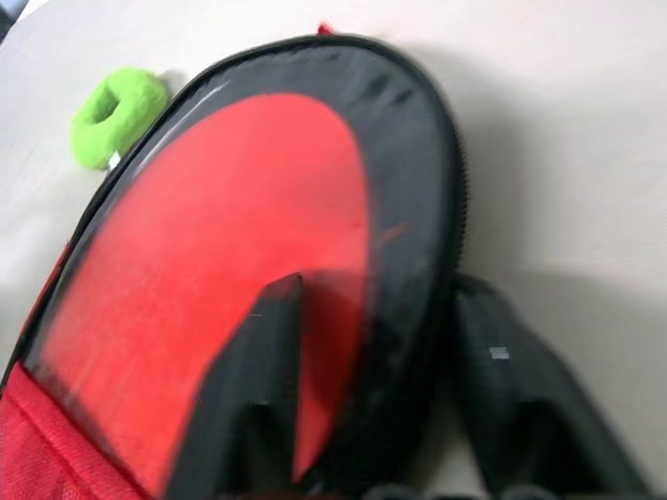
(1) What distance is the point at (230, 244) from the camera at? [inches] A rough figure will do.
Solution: Estimated at 5 in.
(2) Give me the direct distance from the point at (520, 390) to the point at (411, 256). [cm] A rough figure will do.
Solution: Best guess: 4 cm.
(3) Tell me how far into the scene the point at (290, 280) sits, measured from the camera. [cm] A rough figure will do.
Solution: I'd say 10 cm.
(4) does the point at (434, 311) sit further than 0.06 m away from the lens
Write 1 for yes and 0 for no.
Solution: 1
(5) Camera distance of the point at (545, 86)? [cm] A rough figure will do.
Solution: It's roughly 12 cm from the lens.
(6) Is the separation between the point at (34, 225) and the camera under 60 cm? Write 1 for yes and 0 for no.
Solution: 1
